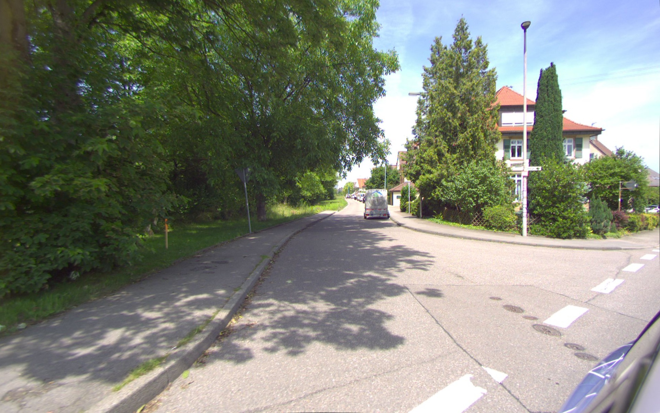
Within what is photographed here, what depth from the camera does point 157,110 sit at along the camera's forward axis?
4870 millimetres

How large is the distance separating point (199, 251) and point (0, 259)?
492cm

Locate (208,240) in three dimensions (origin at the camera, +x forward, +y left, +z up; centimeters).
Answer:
(1108, 380, -120)

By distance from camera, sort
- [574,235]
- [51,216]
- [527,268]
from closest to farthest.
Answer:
[51,216] → [527,268] → [574,235]

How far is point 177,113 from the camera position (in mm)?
4987

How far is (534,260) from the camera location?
30.7ft

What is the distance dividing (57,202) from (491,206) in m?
15.6

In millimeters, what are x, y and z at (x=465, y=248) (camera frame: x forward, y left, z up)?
(11201, -4608, -1456)

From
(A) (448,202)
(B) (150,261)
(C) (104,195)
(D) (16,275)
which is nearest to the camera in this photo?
(D) (16,275)

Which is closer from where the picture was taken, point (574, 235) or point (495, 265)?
point (495, 265)

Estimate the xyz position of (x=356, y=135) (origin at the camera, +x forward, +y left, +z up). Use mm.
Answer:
(15364, -1397, 2920)

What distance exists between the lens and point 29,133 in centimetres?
503

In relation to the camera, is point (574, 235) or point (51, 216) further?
point (574, 235)

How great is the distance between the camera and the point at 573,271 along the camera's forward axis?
7765 millimetres

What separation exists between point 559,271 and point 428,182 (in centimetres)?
1280

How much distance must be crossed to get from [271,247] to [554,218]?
1244 cm

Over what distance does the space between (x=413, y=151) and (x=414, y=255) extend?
13.3 meters

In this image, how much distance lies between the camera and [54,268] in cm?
515

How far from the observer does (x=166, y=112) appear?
201 inches

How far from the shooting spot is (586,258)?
979 centimetres

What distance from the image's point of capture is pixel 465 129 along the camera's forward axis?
19497 millimetres

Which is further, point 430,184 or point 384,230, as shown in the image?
point 430,184

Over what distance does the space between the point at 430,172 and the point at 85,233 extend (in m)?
18.3
